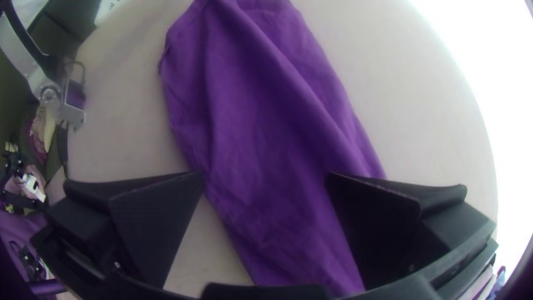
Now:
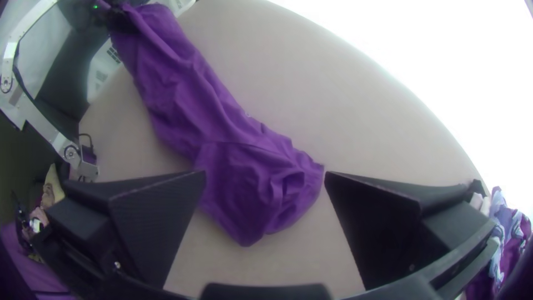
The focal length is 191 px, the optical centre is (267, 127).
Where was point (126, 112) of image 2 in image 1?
[137, 44]
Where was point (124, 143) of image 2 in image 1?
[123, 89]
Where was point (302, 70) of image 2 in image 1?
[415, 74]
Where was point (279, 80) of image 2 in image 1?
[389, 73]
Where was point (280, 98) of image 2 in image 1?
[387, 101]
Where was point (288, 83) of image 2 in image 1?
[399, 84]
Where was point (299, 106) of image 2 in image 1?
[407, 124]
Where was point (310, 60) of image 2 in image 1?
[423, 64]
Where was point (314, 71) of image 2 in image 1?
[426, 82]
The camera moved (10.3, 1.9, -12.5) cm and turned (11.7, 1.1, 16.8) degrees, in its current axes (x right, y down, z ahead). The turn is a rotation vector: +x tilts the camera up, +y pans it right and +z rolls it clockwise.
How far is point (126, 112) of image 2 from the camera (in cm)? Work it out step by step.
In image 1: (137, 44)
Lens distortion: too large to triangulate
Depth by eye: about 39.4 cm
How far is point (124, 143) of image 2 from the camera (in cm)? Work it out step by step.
In image 1: (123, 89)
Lens distortion: too large to triangulate
Depth by eye: about 35.9 cm
